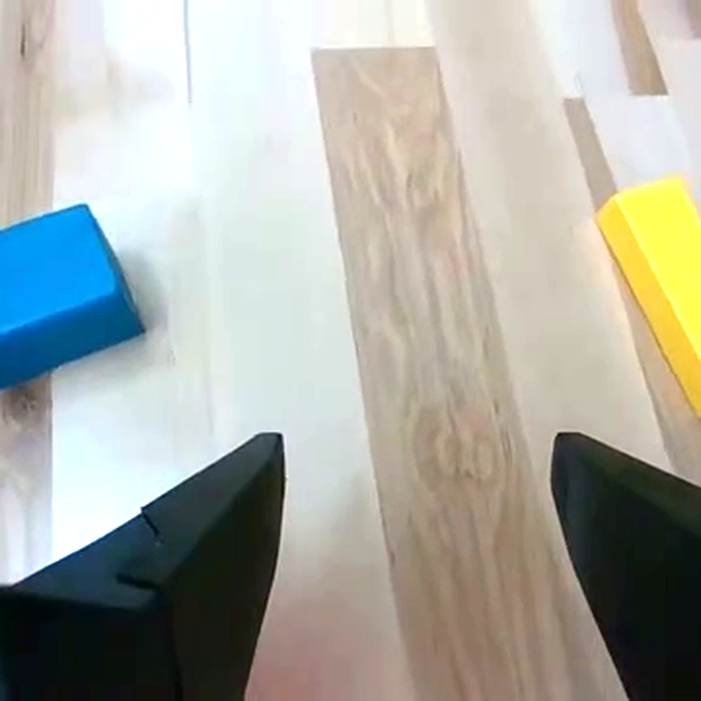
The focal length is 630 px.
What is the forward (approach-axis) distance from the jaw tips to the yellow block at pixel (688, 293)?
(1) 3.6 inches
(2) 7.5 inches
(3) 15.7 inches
(1) 3.6 inches
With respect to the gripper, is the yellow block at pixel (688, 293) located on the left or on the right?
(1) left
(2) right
(2) right
